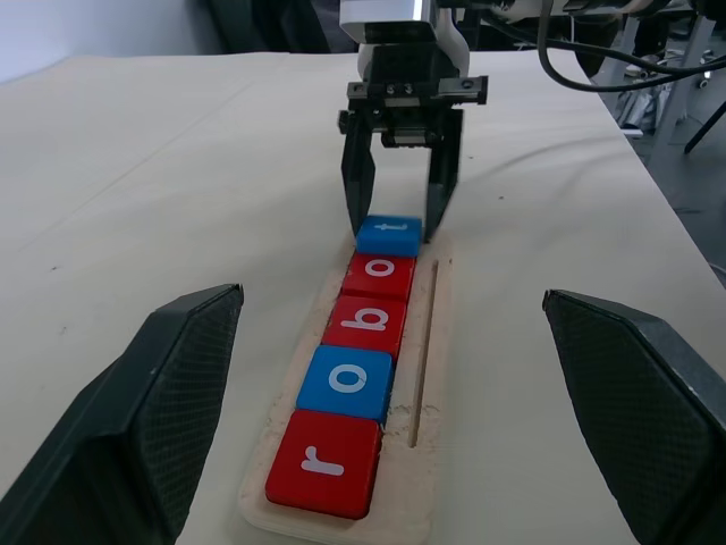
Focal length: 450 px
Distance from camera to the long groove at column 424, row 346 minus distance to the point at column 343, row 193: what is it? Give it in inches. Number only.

-4.1

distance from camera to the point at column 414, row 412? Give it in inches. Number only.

6.1

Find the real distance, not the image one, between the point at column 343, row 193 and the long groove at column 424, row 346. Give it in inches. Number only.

5.4

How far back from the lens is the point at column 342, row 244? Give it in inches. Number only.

9.8

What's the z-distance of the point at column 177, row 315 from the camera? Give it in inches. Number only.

2.9

